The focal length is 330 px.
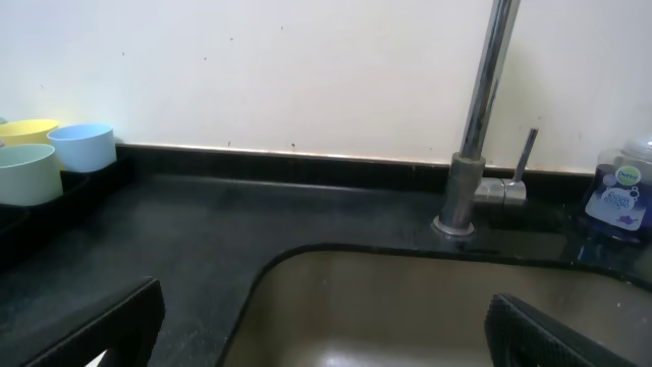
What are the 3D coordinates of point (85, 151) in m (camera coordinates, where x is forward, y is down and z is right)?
(0.437, -0.047, -0.316)

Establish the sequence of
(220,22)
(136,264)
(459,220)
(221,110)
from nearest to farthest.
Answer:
(136,264)
(459,220)
(220,22)
(221,110)

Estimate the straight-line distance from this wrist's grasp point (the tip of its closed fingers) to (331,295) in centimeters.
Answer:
28.2

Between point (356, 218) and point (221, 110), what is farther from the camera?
point (221, 110)

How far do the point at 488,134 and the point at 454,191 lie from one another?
143mm

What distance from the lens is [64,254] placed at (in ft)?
1.162

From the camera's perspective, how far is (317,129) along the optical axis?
1.572 ft

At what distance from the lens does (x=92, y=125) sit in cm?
48.1

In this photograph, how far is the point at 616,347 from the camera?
0.323 m

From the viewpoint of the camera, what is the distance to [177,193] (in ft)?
1.562

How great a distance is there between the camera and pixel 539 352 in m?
0.074

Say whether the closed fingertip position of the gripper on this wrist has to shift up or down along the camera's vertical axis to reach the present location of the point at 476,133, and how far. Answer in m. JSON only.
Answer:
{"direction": "up", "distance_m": 0.092}

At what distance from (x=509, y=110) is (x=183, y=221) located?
453 mm

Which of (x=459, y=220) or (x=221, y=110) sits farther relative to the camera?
(x=221, y=110)

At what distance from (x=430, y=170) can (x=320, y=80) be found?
7.80 inches

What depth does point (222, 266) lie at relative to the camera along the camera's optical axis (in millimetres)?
338

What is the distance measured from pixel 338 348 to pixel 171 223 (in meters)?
0.249

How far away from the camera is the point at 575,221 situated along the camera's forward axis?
435 millimetres

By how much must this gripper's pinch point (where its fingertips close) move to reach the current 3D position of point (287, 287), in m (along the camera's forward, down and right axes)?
(0.252, 0.071, -0.039)

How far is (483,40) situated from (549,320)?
0.422 m

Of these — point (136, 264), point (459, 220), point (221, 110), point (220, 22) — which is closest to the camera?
point (136, 264)

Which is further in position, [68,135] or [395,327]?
[68,135]

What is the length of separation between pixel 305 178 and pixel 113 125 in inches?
12.03

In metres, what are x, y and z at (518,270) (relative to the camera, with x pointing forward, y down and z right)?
(0.366, 0.093, 0.213)

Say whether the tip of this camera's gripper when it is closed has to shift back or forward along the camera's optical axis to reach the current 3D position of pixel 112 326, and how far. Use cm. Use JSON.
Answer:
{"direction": "back", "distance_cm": 2.2}

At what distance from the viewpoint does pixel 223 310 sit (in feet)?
0.938

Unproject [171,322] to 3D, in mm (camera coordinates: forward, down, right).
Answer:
(273, 112, -126)
